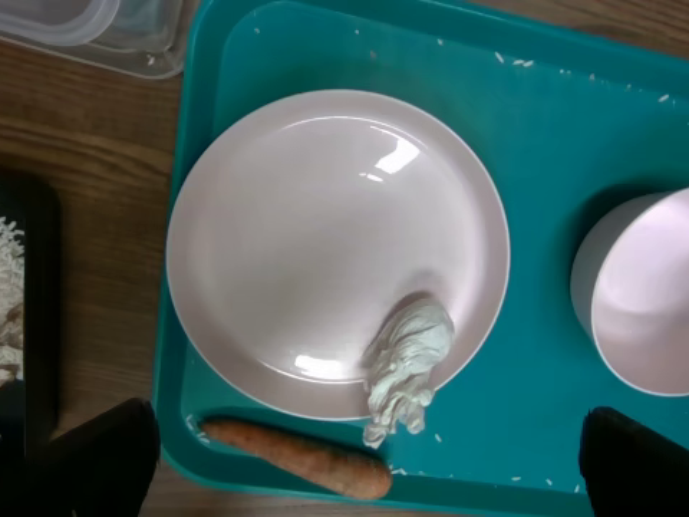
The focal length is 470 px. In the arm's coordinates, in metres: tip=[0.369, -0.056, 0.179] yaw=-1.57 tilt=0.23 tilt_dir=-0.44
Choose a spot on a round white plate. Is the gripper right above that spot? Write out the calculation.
Round white plate: pixel (336, 220)
Spot straight below the gripper: (338, 243)
Gap right in the picture ≈ -0.001 m
Gap up in the picture ≈ 0.014 m
Picture right, in the arm's axes = (cos(yaw), sin(yaw)) = (cos(-1.57), sin(-1.57)) = (0.001, -1.000)
Picture up, in the arm's axes = (-sin(yaw), cos(yaw)) = (1.000, 0.001)
Move = gap right × picture right + gap up × picture up = -0.001 × (0.001, -1.000) + 0.014 × (1.000, 0.001) = (0.014, 0.001) m
Goal = tip + move = (0.369, -0.056) + (0.014, 0.001) = (0.383, -0.055) m
Distance to move = √(0.014² + 0.001²) = 0.014 m
Lined up (within 0.02 m)? 0.014 < 0.02, so yes
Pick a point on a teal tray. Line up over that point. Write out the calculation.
Teal tray: pixel (597, 122)
Spot straight below the gripper: (338, 243)
Gap right in the picture ≈ 0.150 m
Gap up in the picture ≈ 0.070 m
Picture right, in the arm's axes = (cos(yaw), sin(yaw)) = (cos(-1.57), sin(-1.57)) = (0.001, -1.000)
Picture up, in the arm's axes = (-sin(yaw), cos(yaw)) = (1.000, 0.001)
Move = gap right × picture right + gap up × picture up = 0.150 × (0.001, -1.000) + 0.070 × (1.000, 0.001) = (0.070, -0.150) m
Goal = tip + move = (0.369, -0.056) + (0.070, -0.150) = (0.439, -0.206) m
Distance to move = √(0.070² + (-0.150)²) = 0.166 m
Lined up to begin with (within 0.02 m)? 0.166 ≥ 0.02, so no
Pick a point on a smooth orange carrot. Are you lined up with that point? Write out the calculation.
Smooth orange carrot: pixel (346, 471)
Spot straight below the gripper: (338, 243)
Gap right in the picture ≈ 0.004 m
Gap up in the picture ≈ -0.141 m
Picture right, in the arm's axes = (cos(yaw), sin(yaw)) = (cos(-1.57), sin(-1.57)) = (0.001, -1.000)
Picture up, in the arm's axes = (-sin(yaw), cos(yaw)) = (1.000, 0.001)
Move = gap right × picture right + gap up × picture up = 0.004 × (0.001, -1.000) + (-0.141) × (1.000, 0.001) = (-0.141, -0.004) m
Goal = tip + move = (0.369, -0.056) + (-0.141, -0.004) = (0.228, -0.060) m
Distance to move = √((-0.141)² + (-0.004)²) = 0.141 m
Lined up (within 0.02 m)? 0.141 ≥ 0.02, so no
